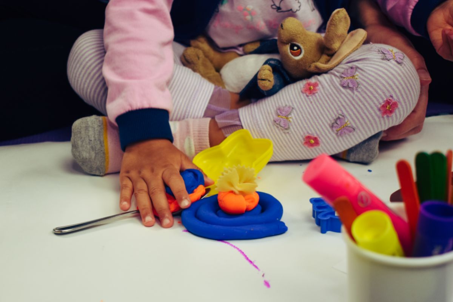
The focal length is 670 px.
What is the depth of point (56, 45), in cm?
87.5
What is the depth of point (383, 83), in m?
0.698
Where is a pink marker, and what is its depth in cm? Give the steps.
Pixel: (353, 191)
Opposite edges: (308, 164), (410, 235)
Size in the image = √((410 − 308)² + (235 − 164)²) = 124 px
Physical size ≈ 7.7 cm
Distance from the camera = focal length × physical size ÷ size in the image = 670 × 7.7 ÷ 124 = 41.6 cm
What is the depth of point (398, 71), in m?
0.702
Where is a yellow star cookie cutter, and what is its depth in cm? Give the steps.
Pixel: (234, 154)
Opposite edges: (195, 164), (271, 144)
Size in the image = √((271 − 195)² + (164 − 144)²) = 79 px
Physical size ≈ 8.4 cm
Distance from the camera = focal length × physical size ÷ size in the image = 670 × 8.4 ÷ 79 = 71.2 cm
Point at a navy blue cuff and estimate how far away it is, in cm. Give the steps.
Pixel: (143, 126)
Opposite edges: (119, 129), (168, 122)
Size in the image = √((168 − 119)² + (129 − 122)²) = 49 px
Physical size ≈ 5.1 cm
Distance from the camera = focal length × physical size ÷ size in the image = 670 × 5.1 ÷ 49 = 69.7 cm
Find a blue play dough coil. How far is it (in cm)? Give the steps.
Pixel: (234, 224)
Opposite edges: (182, 220), (282, 222)
Size in the image = √((282 − 182)² + (222 − 220)²) = 100 px
Physical size ≈ 8.8 cm
Distance from the camera = focal length × physical size ÷ size in the image = 670 × 8.8 ÷ 100 = 59.0 cm
